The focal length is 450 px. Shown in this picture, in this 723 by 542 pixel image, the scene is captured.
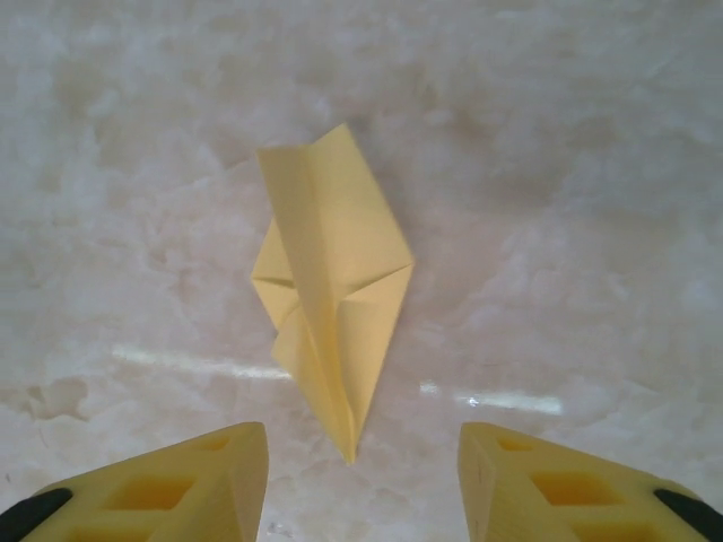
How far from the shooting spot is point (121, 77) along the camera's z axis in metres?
0.31

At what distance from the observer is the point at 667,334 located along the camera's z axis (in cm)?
27.7

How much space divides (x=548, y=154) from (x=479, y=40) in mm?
96

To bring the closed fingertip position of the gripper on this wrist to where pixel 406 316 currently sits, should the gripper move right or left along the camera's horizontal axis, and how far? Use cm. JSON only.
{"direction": "right", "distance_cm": 2.7}

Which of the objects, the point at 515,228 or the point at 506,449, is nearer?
the point at 506,449

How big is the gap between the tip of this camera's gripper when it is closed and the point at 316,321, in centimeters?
17.9

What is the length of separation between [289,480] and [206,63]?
283mm

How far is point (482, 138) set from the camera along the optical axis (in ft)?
0.98

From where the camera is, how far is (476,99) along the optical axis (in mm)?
303

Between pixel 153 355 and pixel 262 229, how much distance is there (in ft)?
0.34

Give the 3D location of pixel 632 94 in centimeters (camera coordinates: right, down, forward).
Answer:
(18.6, -12.5, 30.3)

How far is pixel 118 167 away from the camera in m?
0.30

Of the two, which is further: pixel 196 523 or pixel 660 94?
pixel 660 94

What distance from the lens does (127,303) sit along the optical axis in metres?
0.28

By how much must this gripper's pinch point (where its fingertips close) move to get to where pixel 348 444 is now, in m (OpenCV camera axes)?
(-0.009, 0.067, 0.175)

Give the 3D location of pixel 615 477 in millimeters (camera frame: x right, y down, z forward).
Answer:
(38, 30, 67)

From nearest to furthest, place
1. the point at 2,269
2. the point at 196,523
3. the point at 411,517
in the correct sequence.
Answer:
the point at 196,523
the point at 411,517
the point at 2,269

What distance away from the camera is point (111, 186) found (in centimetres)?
29.5

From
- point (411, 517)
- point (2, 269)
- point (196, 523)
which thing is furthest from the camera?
point (2, 269)

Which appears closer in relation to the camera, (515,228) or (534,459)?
(534,459)

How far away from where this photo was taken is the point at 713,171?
0.29 metres

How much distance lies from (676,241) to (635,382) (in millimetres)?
96

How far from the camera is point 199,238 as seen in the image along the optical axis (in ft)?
0.95

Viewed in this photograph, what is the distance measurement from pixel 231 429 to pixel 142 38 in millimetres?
328

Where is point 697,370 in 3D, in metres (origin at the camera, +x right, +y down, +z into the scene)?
(0.209, 0.059, 0.274)

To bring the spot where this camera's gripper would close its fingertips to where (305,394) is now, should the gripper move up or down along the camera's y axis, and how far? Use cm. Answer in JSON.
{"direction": "down", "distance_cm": 3.7}

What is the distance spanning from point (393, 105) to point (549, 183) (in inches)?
4.60
